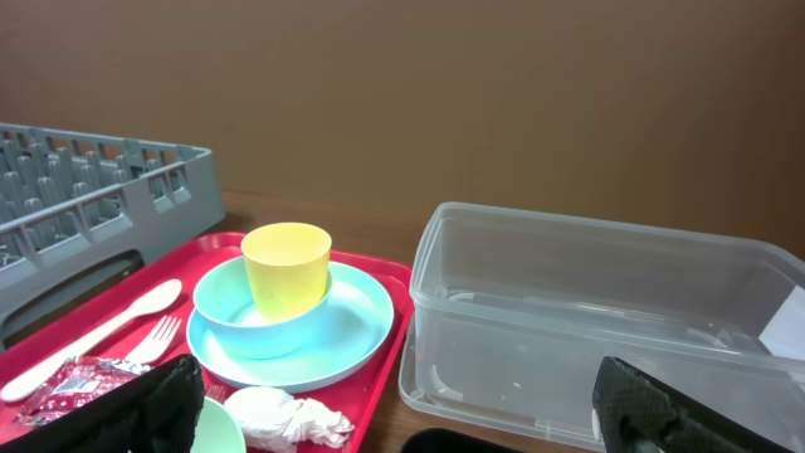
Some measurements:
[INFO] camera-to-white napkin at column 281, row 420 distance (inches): 10.4
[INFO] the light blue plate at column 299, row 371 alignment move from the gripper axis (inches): left: 3.2; down: 7.0
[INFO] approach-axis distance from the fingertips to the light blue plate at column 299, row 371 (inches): 7.2
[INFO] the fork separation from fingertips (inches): 13.1
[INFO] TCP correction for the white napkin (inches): left: 3.0; down: 6.1
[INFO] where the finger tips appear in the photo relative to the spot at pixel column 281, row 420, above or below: above
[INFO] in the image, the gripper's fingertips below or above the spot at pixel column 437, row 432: above
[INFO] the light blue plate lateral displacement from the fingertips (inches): left: 3.2
